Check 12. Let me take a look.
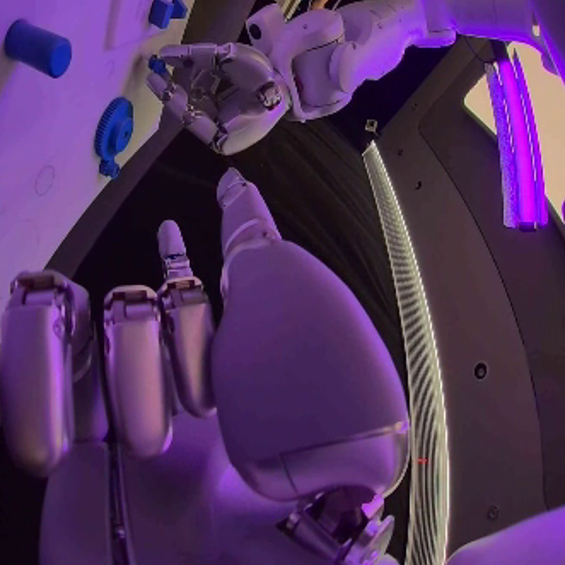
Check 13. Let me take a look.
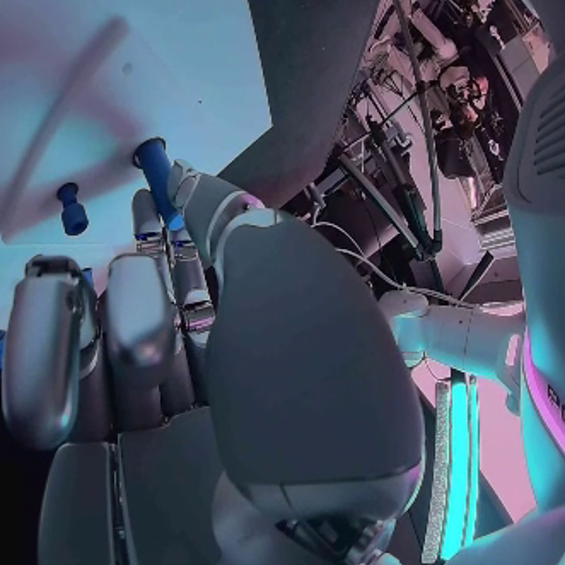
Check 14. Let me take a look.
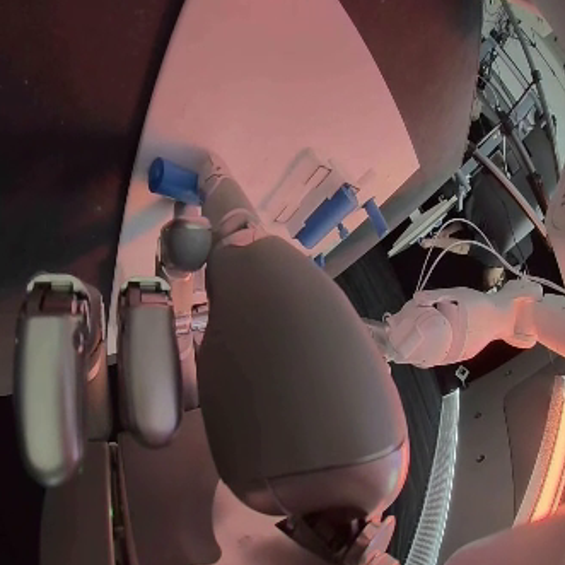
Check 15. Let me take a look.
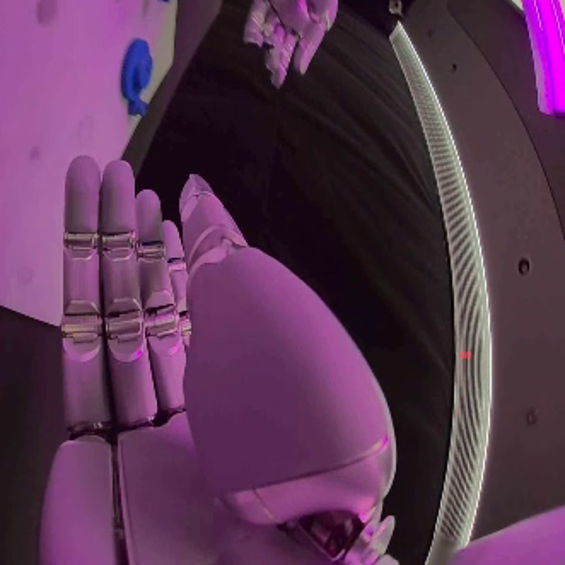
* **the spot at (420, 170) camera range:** 1614 millimeters
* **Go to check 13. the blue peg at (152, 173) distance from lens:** 101 millimeters
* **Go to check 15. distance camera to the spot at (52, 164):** 108 millimeters
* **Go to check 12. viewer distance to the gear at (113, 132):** 174 millimeters
